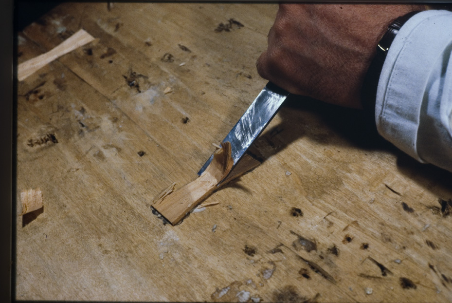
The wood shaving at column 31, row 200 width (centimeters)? about 1.7 cm
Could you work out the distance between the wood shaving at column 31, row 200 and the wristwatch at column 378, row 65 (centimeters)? about 24.0 cm
